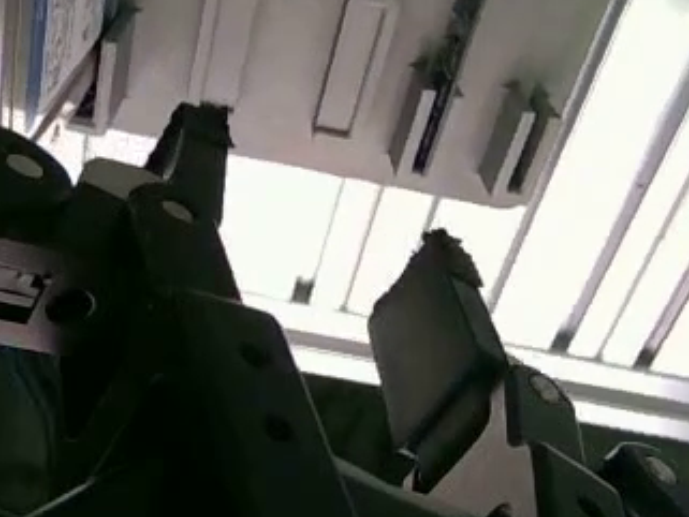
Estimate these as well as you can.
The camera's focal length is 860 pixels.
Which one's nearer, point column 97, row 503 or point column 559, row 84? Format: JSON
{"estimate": "point column 97, row 503"}
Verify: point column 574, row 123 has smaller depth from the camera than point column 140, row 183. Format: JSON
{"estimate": false}
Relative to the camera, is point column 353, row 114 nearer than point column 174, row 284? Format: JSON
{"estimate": false}
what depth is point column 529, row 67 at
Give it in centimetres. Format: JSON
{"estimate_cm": 31.7}
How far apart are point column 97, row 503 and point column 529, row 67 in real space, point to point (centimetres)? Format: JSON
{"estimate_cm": 27.6}
